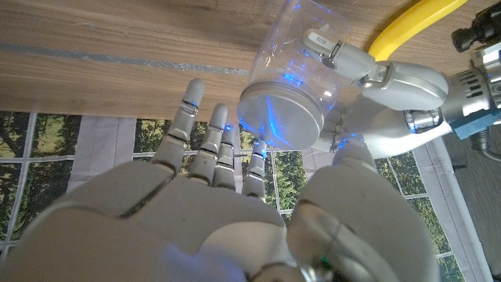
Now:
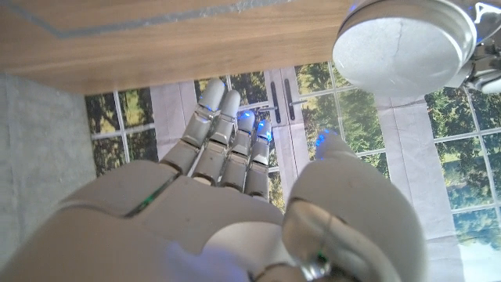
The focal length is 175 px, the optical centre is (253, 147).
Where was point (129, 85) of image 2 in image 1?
[55, 110]
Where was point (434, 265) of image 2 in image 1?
out of view
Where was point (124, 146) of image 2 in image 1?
[20, 177]
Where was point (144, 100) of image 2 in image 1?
[70, 128]
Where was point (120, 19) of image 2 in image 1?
[53, 47]
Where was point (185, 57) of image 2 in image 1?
[128, 95]
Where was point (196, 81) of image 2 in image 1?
[139, 119]
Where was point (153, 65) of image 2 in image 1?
[89, 95]
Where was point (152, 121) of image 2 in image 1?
[72, 152]
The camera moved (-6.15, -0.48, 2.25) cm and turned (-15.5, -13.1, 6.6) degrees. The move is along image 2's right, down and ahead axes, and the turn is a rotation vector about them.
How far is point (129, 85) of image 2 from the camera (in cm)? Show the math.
Same point in image 1: (55, 110)
Lens distortion: small, but non-square pixels can throw off triangulation
Estimated depth ~ 53.8 cm
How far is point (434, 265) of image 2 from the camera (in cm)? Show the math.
Same point in image 1: out of view, so can't triangulate
Estimated depth ~ 51.0 cm
